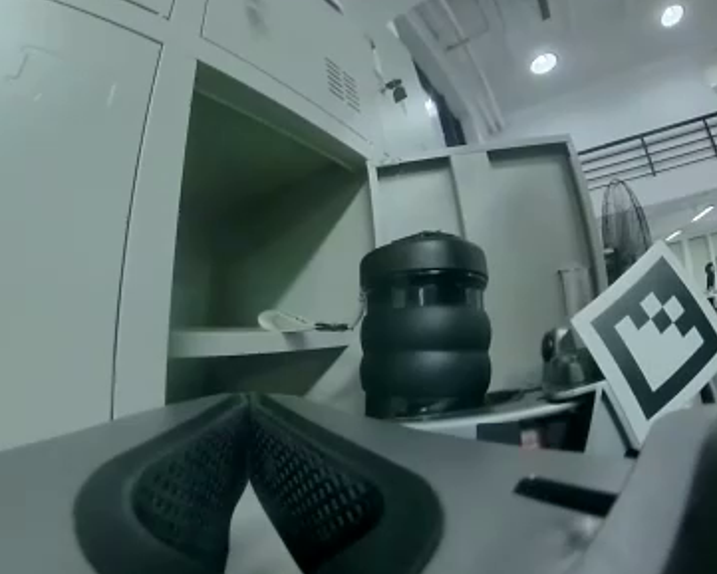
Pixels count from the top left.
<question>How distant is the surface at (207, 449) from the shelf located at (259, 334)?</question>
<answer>Approximately 19.1 centimeters.</answer>
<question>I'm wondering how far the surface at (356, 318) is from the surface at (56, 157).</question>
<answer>Approximately 36.9 centimeters.</answer>
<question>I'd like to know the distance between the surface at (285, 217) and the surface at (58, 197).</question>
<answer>Approximately 39.4 centimeters.</answer>
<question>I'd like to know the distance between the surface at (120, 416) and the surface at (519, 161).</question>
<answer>Approximately 47.1 centimeters.</answer>
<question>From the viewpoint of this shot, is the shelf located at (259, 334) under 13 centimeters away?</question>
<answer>No.</answer>
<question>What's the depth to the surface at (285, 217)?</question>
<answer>Approximately 48.3 centimeters.</answer>
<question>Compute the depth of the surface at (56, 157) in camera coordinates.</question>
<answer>Approximately 9.4 centimeters.</answer>
